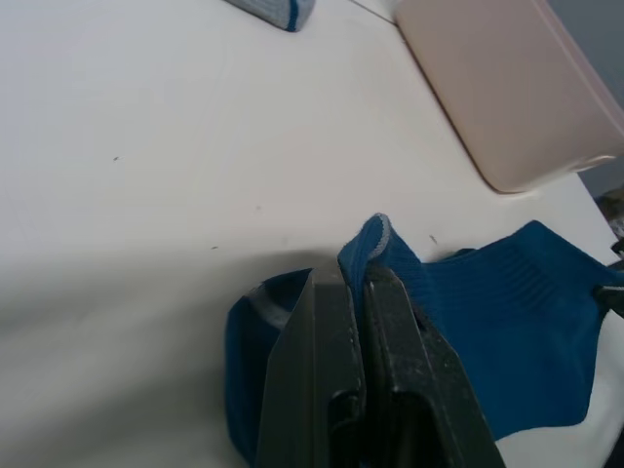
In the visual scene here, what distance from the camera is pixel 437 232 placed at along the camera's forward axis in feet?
0.844

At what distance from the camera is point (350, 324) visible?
6.5 centimetres

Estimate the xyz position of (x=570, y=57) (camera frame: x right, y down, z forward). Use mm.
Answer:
(189, -129, 277)

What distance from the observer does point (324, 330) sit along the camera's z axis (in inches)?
2.50

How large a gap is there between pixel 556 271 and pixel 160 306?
17.1cm

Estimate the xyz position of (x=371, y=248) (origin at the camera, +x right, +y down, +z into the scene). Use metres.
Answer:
(0.015, 0.004, 0.094)

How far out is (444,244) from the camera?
10.02 inches

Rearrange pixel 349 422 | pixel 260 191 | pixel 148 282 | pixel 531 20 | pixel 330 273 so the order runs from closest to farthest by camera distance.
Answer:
pixel 349 422 < pixel 330 273 < pixel 148 282 < pixel 260 191 < pixel 531 20

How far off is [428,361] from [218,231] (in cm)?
10.9

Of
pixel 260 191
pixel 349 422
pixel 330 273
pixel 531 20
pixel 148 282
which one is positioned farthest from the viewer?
pixel 531 20

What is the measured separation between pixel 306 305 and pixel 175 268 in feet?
0.262

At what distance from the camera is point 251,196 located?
0.172 meters

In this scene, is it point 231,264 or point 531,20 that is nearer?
point 231,264

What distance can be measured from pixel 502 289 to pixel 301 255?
0.095m

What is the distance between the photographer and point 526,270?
0.585ft

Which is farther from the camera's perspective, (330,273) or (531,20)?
(531,20)

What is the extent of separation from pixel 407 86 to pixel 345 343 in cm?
33.2

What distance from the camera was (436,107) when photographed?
36.3 centimetres

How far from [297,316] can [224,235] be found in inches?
3.61

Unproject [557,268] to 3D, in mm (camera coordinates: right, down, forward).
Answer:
(114, 16, 176)

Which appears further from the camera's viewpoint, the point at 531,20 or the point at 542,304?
the point at 531,20

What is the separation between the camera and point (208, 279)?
139 millimetres

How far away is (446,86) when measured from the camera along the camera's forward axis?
1.137 feet
